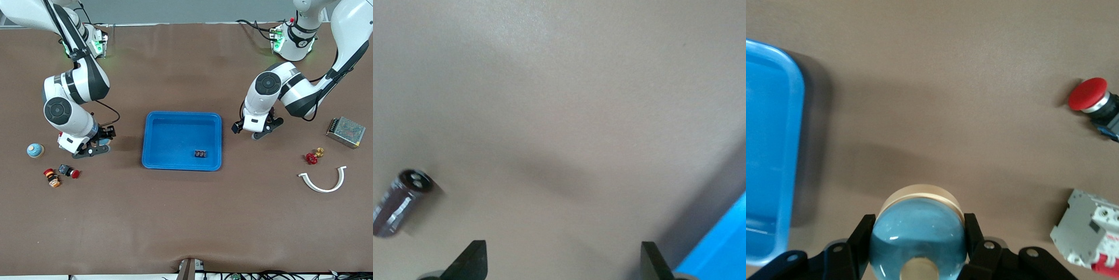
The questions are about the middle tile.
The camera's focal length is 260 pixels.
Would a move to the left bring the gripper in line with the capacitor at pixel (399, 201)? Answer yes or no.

Yes.

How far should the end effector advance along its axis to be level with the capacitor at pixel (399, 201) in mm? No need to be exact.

63

